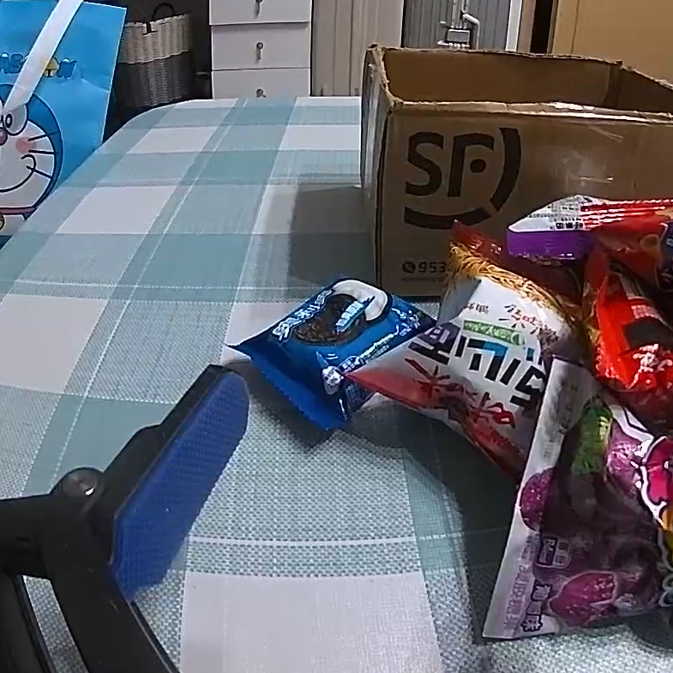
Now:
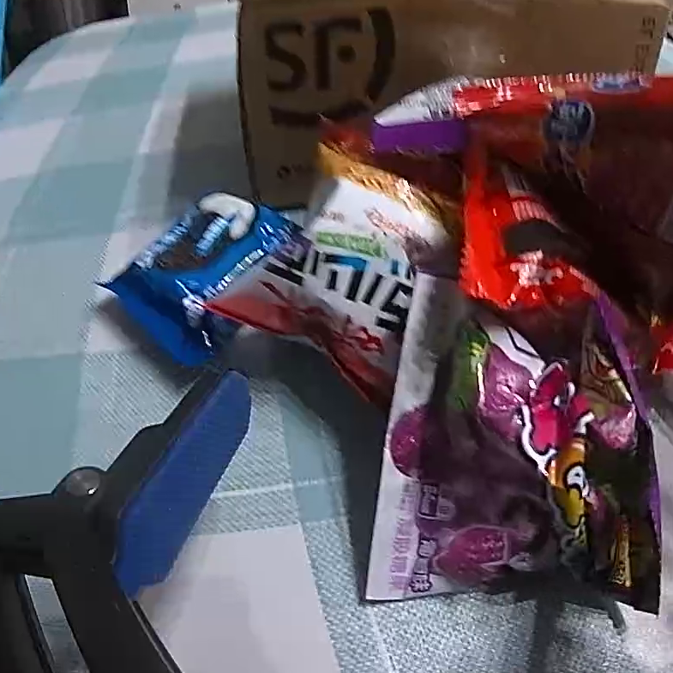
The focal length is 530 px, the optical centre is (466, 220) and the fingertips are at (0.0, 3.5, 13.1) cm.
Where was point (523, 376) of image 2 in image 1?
[635, 446]
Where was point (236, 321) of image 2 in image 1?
[371, 393]
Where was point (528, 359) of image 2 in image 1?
[639, 433]
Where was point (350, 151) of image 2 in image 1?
[478, 252]
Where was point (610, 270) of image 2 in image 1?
out of view
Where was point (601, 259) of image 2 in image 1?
out of view
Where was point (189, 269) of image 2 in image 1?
[328, 343]
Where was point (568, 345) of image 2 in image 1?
[670, 424]
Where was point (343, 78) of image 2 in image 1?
[472, 187]
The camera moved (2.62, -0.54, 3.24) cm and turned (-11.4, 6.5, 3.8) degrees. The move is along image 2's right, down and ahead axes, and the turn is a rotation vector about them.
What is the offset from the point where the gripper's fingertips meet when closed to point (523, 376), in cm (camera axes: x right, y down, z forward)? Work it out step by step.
Same point in image 1: (635, 446)
Lens distortion: too large to triangulate
Depth by eye ≈ 13.3 cm
Right of the camera = (x - centre x) * depth / focal length = (523 - 466) * 13.3 / 530 = 1.4 cm
Down from the camera = (y - centre y) * depth / focal length = (376 - 220) * 13.3 / 530 = 3.9 cm
From the fingertips = (right, down, depth) - fingertips = (1.4, 3.9, 13.3) - (0.0, 3.5, 13.1) = (1.4, 0.4, 0.2) cm
Is that point where the fingertips would close? yes
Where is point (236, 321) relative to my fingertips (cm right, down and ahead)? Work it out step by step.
Same point in image 1: (371, 393)
Lens distortion: too large to triangulate
Depth by eye ≈ 19.6 cm
Right of the camera ≈ -9.2 cm
Down from the camera ≈ 4.1 cm
From the fingertips = (right, down, depth) - fingertips = (-9.2, 4.1, 19.6) - (0.0, 3.5, 13.1) = (-9.2, 0.6, 6.5) cm
Is that point where the fingertips would close? no
